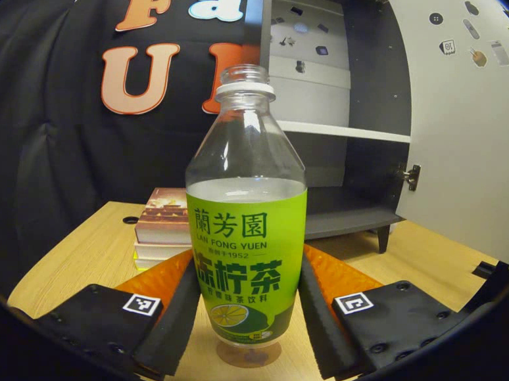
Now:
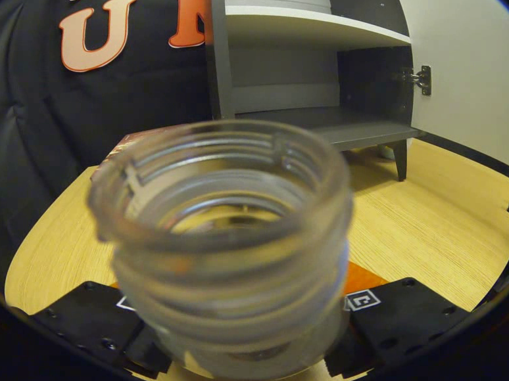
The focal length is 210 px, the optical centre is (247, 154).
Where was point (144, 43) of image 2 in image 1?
[180, 102]
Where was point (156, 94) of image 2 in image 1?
[184, 153]
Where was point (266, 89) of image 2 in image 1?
hidden
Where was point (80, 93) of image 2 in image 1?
[113, 132]
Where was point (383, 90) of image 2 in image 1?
[379, 180]
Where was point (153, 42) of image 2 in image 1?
[188, 102]
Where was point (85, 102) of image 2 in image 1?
[116, 143]
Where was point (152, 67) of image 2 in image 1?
[184, 128]
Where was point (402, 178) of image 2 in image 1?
[382, 251]
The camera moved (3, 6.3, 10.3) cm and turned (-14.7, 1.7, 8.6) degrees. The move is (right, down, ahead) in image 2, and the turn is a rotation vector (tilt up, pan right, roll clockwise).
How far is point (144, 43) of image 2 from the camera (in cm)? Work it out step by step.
Match in image 1: (180, 102)
Lens distortion: too large to triangulate
Depth ≈ 52.5 cm
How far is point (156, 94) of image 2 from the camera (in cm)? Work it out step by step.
Match in image 1: (184, 153)
Lens distortion: too large to triangulate
Depth ≈ 60.4 cm
